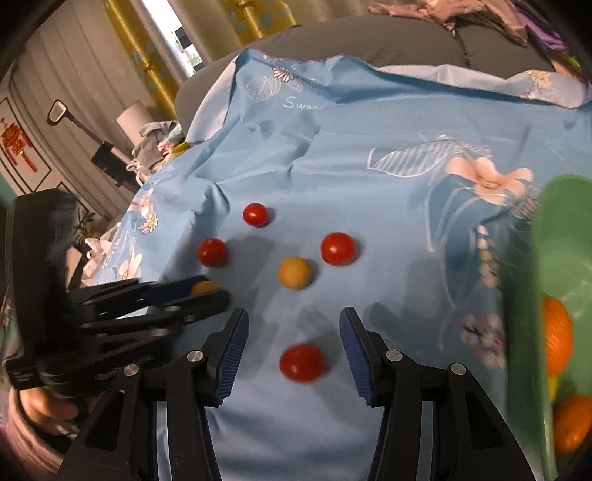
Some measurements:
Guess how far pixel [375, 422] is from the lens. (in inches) 4.1 in.
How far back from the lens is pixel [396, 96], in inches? 13.1 in.
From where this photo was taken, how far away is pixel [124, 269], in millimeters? 301 mm.
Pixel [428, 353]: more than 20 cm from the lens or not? No.
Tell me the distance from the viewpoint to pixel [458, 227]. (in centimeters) 13.1 cm.
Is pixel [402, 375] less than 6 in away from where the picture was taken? Yes.
